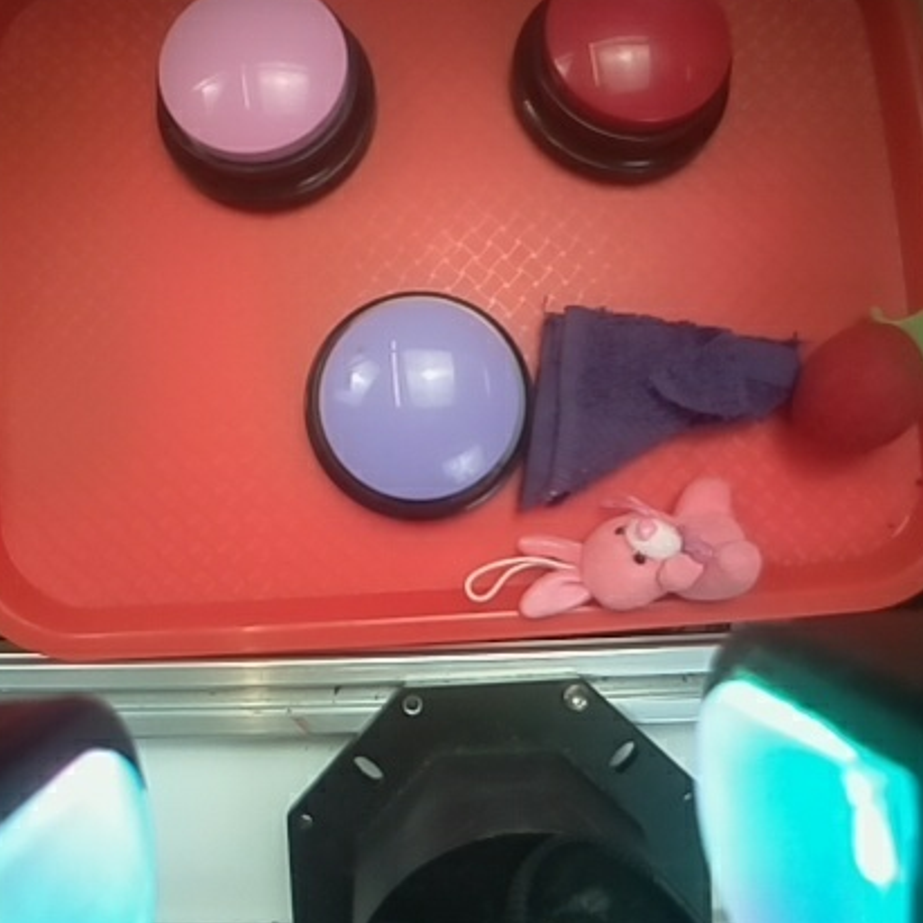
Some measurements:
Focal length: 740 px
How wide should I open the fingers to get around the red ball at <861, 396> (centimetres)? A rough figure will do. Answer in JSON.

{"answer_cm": 5}

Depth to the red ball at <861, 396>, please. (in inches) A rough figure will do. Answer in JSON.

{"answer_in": 10}

